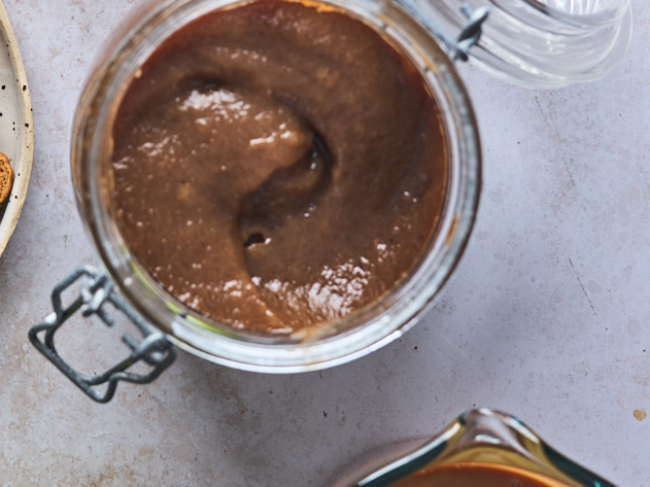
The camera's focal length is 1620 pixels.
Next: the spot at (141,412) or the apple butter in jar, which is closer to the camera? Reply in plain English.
The closer one is the apple butter in jar.
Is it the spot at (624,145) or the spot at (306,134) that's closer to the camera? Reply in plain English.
That's the spot at (306,134).
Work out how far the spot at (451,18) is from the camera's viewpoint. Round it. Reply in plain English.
0.40 meters.
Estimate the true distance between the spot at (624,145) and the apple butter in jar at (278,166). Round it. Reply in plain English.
About 0.13 meters apart.
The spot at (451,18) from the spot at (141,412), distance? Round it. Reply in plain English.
Looks like 0.15 meters.
